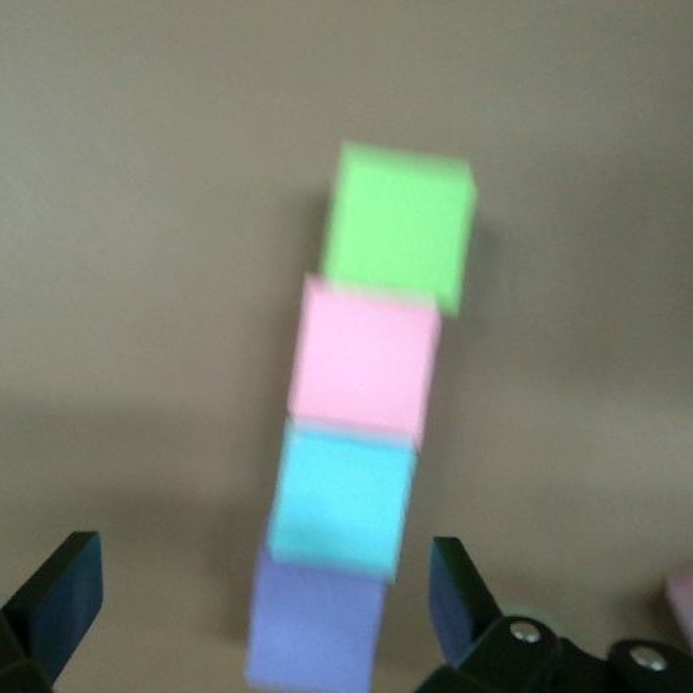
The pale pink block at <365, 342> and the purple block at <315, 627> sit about 5.3 inches from each other.
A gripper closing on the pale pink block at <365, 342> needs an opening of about 2.4 inches.
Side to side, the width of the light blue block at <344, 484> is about 2.3 inches.
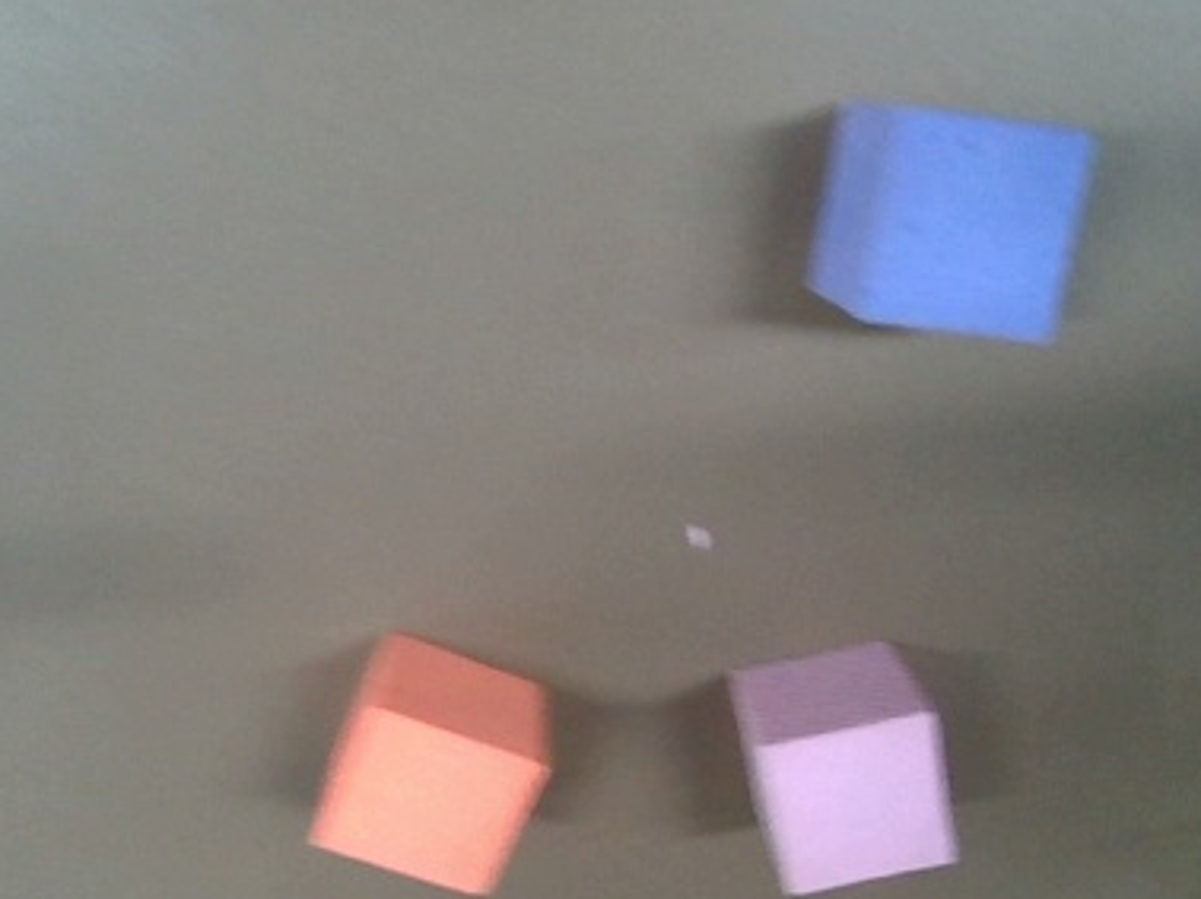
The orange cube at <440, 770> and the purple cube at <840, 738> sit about 5.4 inches from each other.
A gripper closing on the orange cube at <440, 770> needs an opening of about 2.7 inches.
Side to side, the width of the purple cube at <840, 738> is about 2.6 inches.
